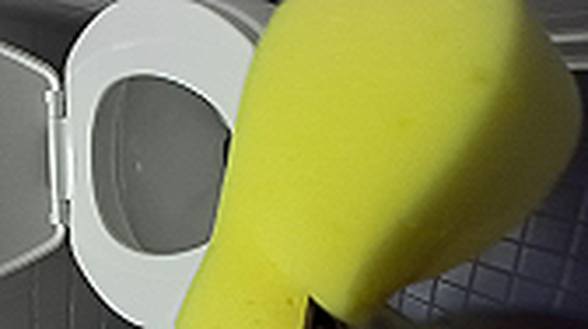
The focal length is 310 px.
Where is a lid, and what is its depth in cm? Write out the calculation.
Position in the image: (33, 225)
Edge pixels: (33, 57), (33, 260)
Apparent size = 260 − 57 = 203 px
True size ≈ 30.3 cm
Depth = focal length × true size / apparent size = 310 × 30.3 / 203 = 46.3 cm
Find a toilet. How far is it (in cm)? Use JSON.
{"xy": [113, 134], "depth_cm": 46.6}
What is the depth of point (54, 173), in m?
0.464
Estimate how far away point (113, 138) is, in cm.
46.7
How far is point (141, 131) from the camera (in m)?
0.489
